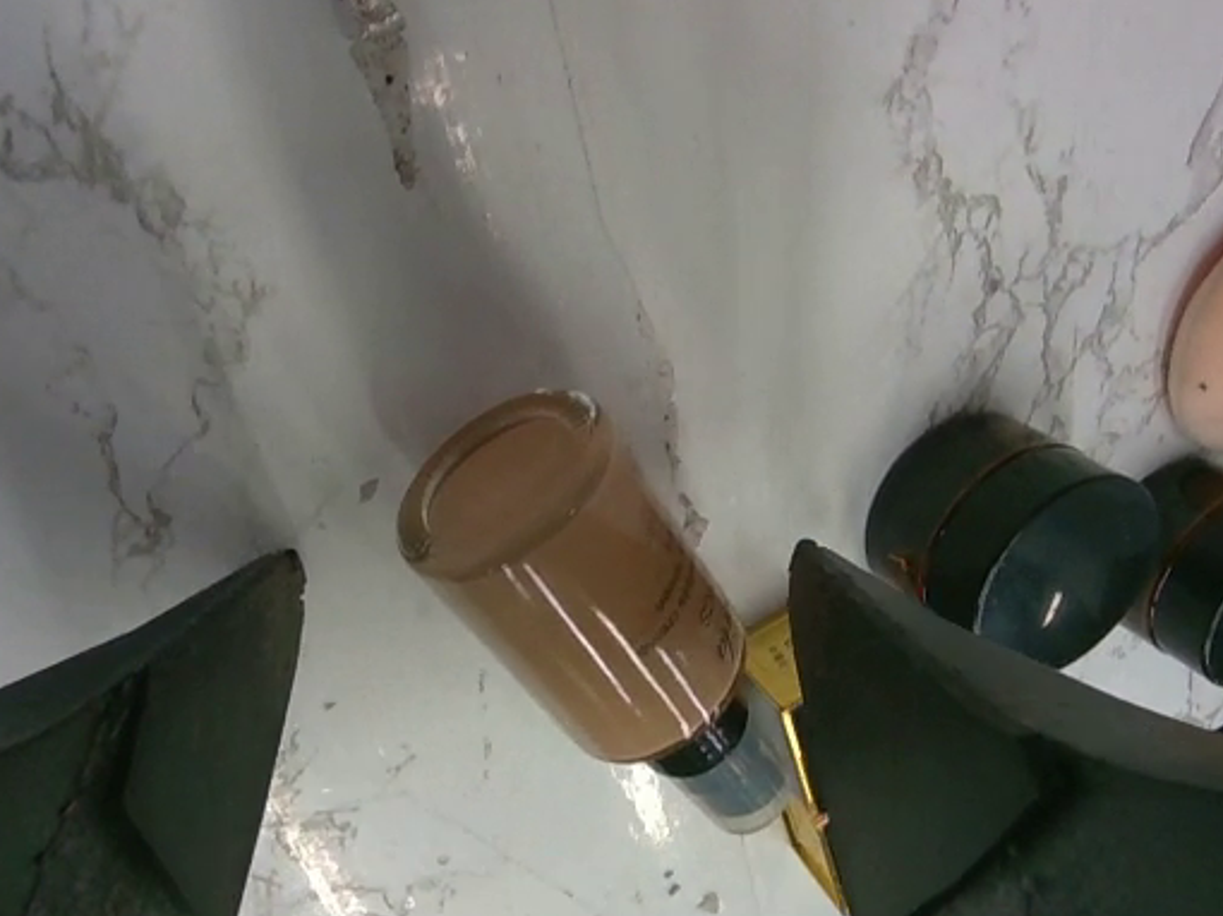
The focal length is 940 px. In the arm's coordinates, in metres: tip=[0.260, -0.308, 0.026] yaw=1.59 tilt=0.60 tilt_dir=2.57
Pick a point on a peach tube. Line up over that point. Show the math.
Peach tube: at (576, 574)
Where the gripper would land: (543, 574)
Offset right in the image ≈ -0.002 m
Offset up in the image ≈ 0.010 m
Image right, in the arm's axes = (cos(yaw), sin(yaw)) = (cos(1.59), sin(1.59)) = (-0.019, 1.000)
Image up, in the arm's axes = (-sin(yaw), cos(yaw)) = (-1.000, -0.019)
Move = offset right × image right + offset up × image up = -0.002 × (-0.019, 1.000) + 0.010 × (-1.000, -0.019) = (-0.010, -0.002) m
New position = tip + move = (0.260, -0.308) + (-0.010, -0.002) = (0.250, -0.310) m
Length of the move = √((-0.010)² + (-0.002)²) = 0.010 m
Lined up before the move (within 0.02 m)? 0.010 < 0.02, so yes
